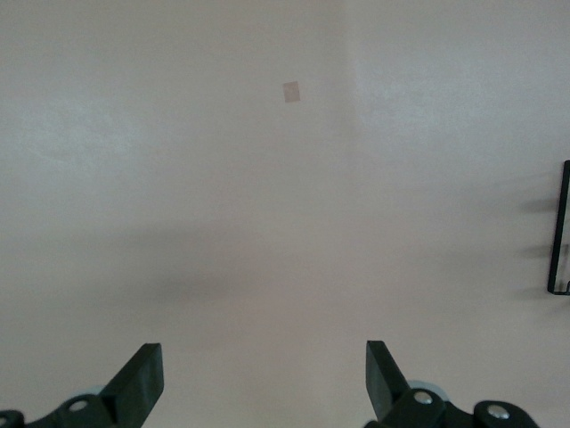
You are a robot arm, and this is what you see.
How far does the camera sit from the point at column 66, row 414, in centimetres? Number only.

9.9

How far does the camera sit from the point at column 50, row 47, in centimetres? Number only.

52.9

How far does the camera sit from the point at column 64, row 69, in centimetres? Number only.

53.4

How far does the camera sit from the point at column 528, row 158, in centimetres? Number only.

55.2

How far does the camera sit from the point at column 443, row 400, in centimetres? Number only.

10.1

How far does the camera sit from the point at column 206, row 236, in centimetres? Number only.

57.6

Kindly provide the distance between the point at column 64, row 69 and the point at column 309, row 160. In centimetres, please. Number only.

40.8

